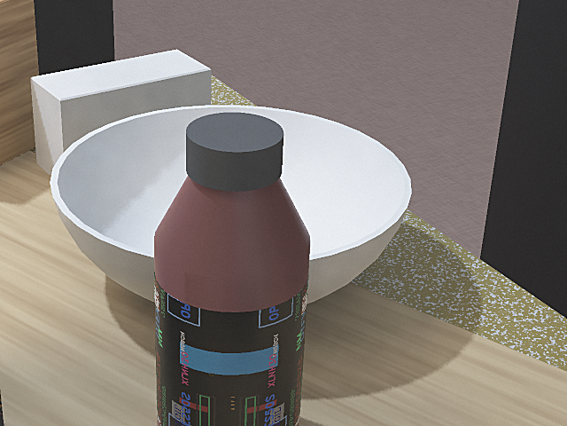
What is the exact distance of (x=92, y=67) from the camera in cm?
56.5

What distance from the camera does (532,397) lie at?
16.24 inches

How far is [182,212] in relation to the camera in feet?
1.070

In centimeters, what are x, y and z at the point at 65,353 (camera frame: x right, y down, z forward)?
(-8.8, 5.6, 42.4)

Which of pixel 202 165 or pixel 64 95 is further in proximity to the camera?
pixel 64 95

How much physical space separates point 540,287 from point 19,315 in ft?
1.833

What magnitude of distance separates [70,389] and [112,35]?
1.673 feet

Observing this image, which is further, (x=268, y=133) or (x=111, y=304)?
(x=111, y=304)

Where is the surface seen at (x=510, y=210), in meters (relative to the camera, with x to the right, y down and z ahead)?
(0.195, -0.002, 0.909)

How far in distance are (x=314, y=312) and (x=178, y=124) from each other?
0.418 ft

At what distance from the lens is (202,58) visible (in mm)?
2568

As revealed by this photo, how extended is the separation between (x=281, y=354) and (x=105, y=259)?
0.341 ft

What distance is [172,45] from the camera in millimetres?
2637

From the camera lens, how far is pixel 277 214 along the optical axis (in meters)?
0.326

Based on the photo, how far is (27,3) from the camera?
0.555 m

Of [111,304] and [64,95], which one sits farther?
[64,95]

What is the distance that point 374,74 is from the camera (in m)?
2.522
